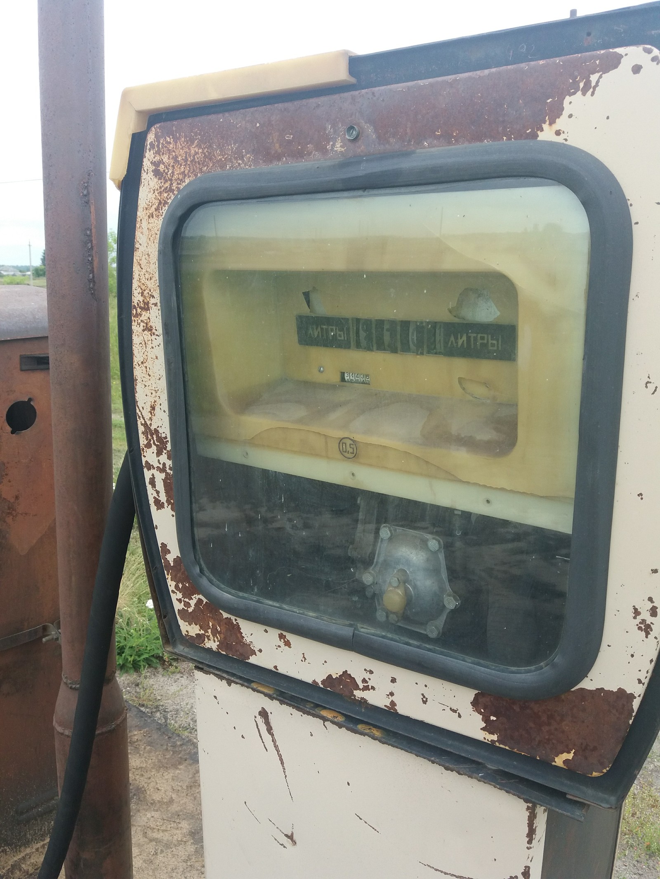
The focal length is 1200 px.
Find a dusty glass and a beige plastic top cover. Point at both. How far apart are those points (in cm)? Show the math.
Dusty glass: pixel (389, 409), depth ≈ 134.8 cm
Beige plastic top cover: pixel (221, 91), depth ≈ 132.5 cm
Offset in the image plane ≈ 39.8 cm
Depth offset = 134.8 - 132.5 = 2.3 cm
Total distance = √(offset in the image plane² + depth offset²) = √(39.8² + 2.3²) = 39.9 cm
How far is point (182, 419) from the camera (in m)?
1.459
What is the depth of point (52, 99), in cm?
154.4
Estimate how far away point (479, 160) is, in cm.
116.3
